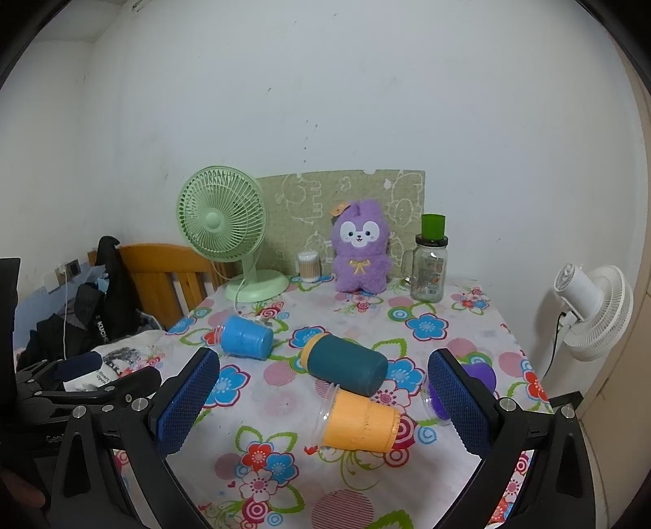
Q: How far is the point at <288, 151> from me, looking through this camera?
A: 59.3 cm
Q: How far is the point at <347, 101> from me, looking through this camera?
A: 51.1 cm
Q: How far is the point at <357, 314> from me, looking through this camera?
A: 50.3 cm
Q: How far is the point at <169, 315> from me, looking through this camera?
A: 88.5 cm
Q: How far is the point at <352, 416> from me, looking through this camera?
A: 21.5 cm
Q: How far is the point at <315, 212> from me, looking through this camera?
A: 64.7 cm
